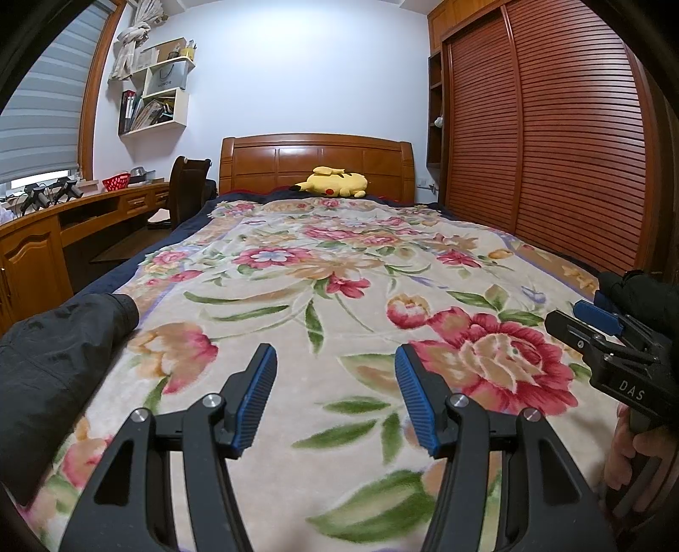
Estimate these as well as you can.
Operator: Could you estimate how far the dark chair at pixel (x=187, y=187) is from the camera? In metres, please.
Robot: 1.140 m.
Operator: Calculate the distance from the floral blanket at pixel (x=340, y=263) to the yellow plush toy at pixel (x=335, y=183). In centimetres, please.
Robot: 113.4 cm.
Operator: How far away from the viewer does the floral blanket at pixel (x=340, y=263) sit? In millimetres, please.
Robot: 653 mm.
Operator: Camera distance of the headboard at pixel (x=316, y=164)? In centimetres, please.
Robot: 175.8 cm.
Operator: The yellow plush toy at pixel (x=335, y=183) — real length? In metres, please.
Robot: 0.404 m.
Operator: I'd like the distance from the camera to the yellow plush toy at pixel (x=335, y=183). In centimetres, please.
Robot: 161.7 cm.
